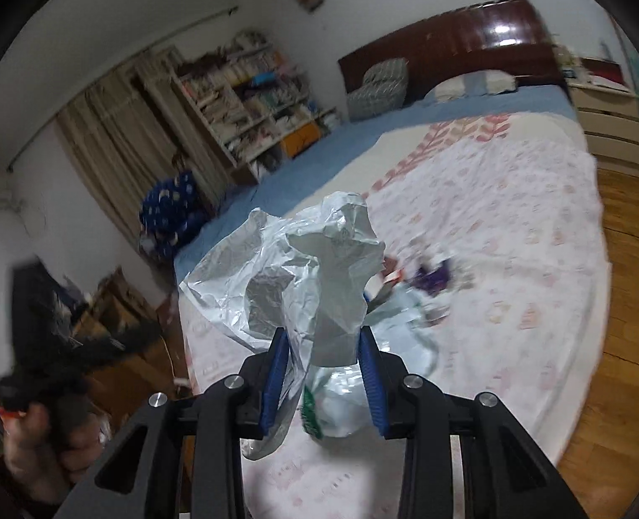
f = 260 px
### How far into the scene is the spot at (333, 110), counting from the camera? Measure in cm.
Close to 241.4cm.

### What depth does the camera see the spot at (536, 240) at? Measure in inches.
The spot at (536, 240) sits about 9.7in away.

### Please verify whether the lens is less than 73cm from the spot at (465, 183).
Yes

